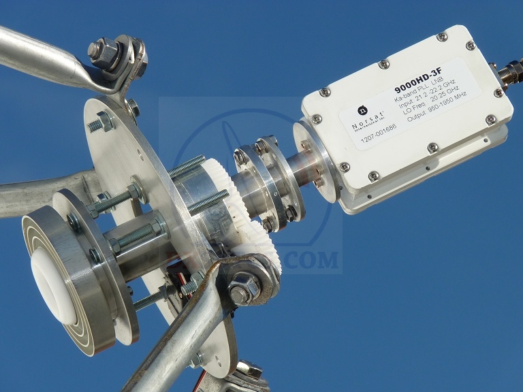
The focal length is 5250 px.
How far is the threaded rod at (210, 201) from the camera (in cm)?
273.0
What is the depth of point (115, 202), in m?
2.823
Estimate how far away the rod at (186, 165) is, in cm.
275.0
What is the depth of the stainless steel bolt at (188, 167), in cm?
275.0
